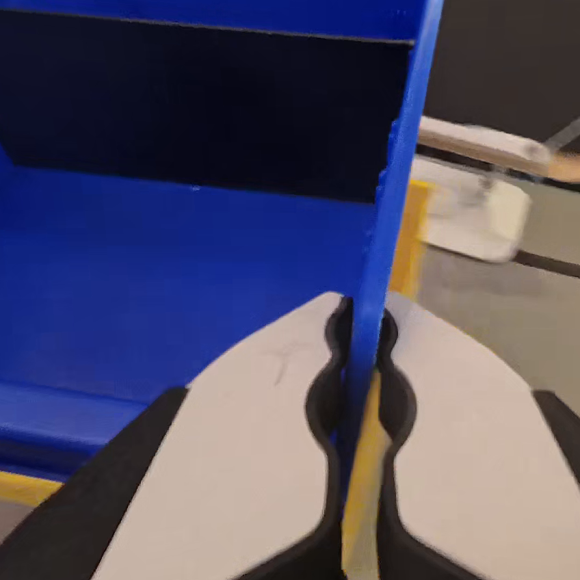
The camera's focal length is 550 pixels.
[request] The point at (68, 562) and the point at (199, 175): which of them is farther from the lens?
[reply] point at (199, 175)
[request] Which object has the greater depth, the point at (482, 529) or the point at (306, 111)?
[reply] point at (306, 111)
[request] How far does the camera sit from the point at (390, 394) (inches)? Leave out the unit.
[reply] 3.9
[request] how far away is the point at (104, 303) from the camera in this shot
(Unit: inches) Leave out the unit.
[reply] 9.3
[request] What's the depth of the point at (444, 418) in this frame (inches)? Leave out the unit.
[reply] 3.3
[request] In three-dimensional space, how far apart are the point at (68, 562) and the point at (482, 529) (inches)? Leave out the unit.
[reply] 2.0
